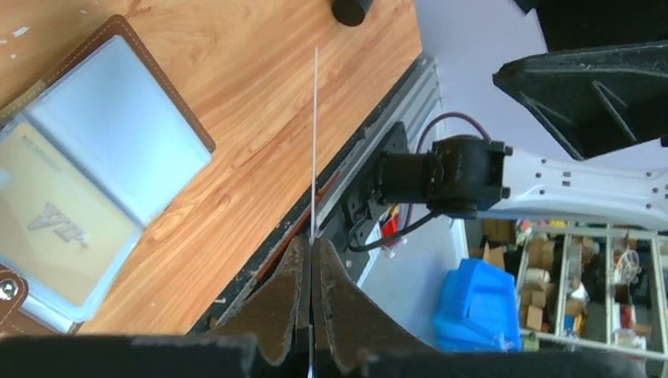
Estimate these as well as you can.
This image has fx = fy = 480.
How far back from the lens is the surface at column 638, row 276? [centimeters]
about 481.6 cm
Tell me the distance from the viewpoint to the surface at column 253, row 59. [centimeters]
about 38.5 cm
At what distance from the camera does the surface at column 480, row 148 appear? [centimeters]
about 52.1 cm
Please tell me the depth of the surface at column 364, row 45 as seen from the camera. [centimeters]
about 56.6 cm
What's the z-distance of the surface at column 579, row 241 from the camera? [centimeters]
about 535.6 cm
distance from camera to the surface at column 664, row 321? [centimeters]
about 436.7 cm
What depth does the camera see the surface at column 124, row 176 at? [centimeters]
about 26.3 cm
